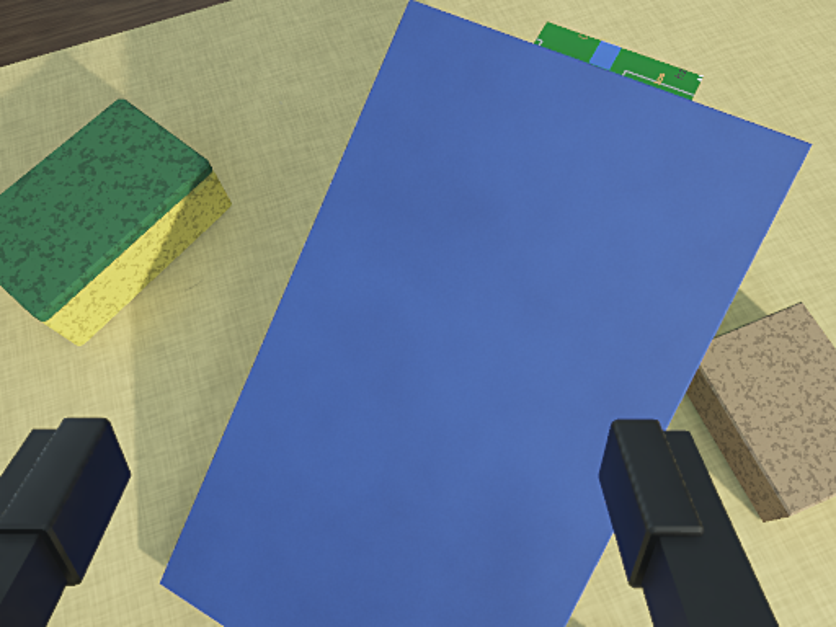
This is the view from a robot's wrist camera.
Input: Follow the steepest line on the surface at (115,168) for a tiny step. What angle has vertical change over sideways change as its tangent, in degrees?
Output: about 0 deg
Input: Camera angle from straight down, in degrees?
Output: about 24 deg
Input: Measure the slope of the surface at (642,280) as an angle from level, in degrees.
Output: about 26 deg
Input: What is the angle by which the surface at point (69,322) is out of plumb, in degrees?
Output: about 1 deg
